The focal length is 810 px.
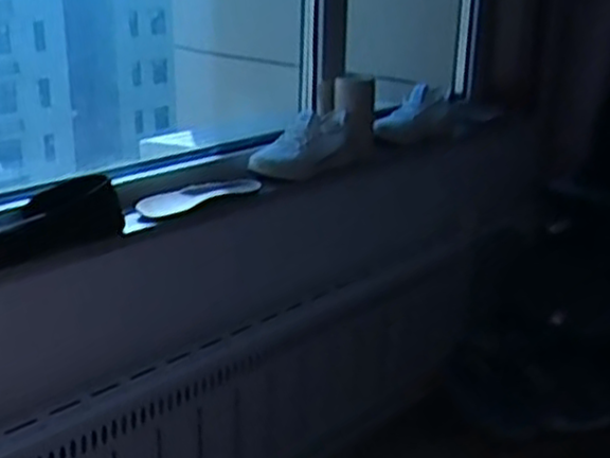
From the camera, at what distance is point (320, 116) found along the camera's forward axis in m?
1.699

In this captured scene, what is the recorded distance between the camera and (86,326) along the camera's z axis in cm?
119.7

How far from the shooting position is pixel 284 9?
1766 millimetres

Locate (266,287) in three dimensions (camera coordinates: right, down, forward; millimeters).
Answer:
(-69, 105, 1458)

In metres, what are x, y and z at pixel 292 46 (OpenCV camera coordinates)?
(-0.026, -0.395, 1.758)

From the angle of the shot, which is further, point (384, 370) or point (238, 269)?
point (384, 370)

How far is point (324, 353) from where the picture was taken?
1.579 m

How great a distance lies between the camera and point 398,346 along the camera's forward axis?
5.161ft

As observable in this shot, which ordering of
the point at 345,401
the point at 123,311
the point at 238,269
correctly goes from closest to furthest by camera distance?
the point at 123,311, the point at 238,269, the point at 345,401

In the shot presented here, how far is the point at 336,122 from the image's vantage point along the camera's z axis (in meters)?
1.681

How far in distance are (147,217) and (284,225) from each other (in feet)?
1.019

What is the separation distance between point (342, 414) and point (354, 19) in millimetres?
989

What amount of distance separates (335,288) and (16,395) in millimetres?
684

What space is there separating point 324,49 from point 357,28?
316 mm

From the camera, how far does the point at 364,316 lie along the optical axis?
62.88 inches

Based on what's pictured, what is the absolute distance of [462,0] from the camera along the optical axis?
229.5 centimetres

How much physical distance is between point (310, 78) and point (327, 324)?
53.1 centimetres

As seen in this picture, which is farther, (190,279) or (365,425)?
(365,425)

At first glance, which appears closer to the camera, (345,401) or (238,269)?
(238,269)

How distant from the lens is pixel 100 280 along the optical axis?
1.233 m

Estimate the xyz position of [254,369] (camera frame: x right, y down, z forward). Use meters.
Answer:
(-0.092, 0.258, 1.493)

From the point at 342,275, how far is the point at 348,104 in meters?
0.374

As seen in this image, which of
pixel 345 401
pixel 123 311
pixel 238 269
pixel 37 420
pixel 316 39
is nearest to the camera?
pixel 37 420
